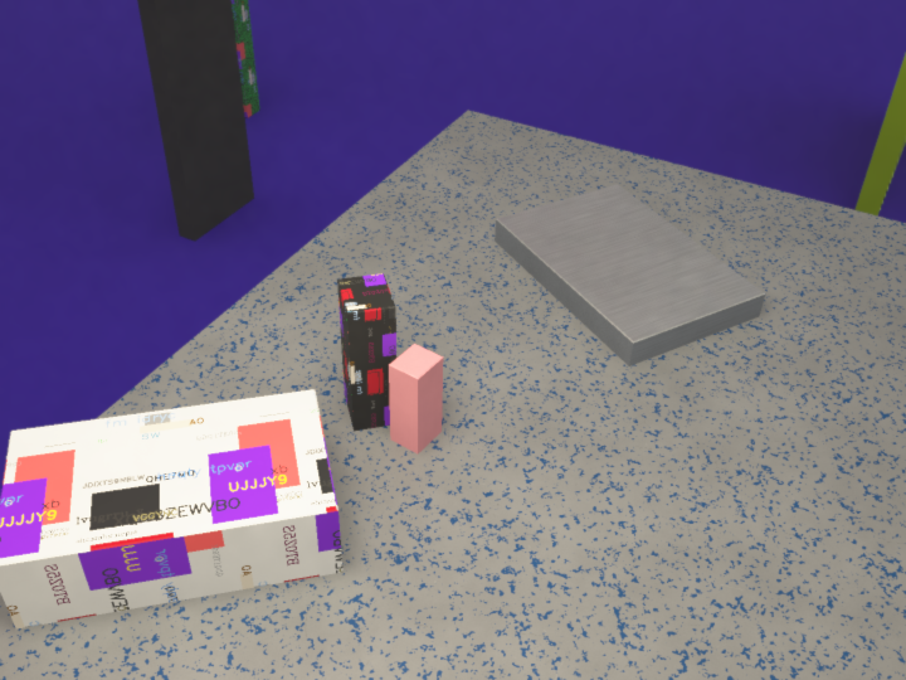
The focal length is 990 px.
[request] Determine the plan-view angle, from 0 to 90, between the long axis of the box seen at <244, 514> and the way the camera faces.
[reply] 76 deg
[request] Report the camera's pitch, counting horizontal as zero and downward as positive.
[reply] 39 deg
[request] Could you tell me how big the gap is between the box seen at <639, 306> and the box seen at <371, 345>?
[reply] 16 centimeters
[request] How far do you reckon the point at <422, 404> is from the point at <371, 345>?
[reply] 5 centimeters
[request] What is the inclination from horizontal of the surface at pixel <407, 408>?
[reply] 90 deg
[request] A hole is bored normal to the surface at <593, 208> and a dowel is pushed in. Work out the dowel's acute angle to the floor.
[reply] 90 deg
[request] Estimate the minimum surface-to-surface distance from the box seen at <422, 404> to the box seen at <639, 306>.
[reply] 15 centimeters
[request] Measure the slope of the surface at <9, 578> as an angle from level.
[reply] 90 deg
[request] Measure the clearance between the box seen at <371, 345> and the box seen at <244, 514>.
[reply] 3 centimeters
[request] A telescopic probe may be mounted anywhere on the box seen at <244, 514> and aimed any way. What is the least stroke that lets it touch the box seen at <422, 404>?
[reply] 5 centimeters
